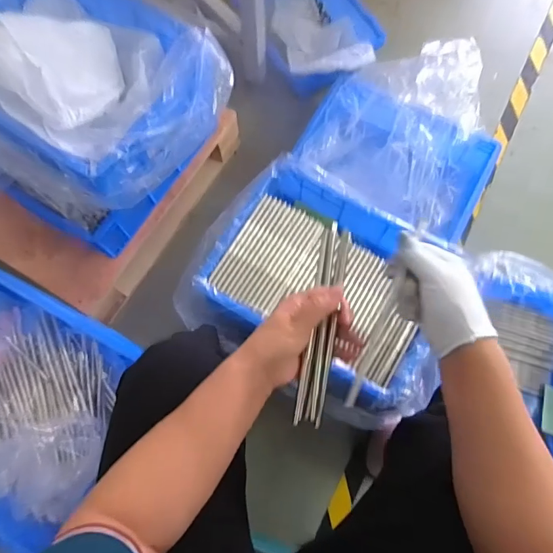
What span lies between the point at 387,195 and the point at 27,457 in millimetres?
818

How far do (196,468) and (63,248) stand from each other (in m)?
0.696

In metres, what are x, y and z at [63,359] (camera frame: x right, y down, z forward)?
(-0.352, 0.139, 0.681)

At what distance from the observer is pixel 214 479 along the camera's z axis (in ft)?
1.320

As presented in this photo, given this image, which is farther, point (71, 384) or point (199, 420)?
point (71, 384)

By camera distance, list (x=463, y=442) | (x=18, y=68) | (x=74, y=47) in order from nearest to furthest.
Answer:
(x=463, y=442)
(x=18, y=68)
(x=74, y=47)

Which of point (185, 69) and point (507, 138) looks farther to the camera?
point (507, 138)

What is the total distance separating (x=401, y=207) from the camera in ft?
3.016

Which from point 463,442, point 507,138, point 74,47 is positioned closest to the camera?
point 463,442

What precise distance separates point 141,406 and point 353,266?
1.530 ft

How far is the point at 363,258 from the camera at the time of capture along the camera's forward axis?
0.793 m

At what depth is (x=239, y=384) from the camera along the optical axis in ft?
1.326

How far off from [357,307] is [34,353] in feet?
1.873

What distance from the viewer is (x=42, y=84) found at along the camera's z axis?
2.092 feet

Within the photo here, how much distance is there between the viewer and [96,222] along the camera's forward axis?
2.653ft

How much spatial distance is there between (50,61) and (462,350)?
2.350 ft

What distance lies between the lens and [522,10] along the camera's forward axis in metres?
1.263

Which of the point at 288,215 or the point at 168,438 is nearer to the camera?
the point at 168,438

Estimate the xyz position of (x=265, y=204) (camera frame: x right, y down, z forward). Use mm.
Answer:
(-22, -137, 819)

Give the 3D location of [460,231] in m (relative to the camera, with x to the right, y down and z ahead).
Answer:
(0.400, -0.097, 0.923)

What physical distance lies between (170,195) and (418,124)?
1.825 ft

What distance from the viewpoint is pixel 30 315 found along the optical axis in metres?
0.729

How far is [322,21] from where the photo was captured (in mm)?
1178
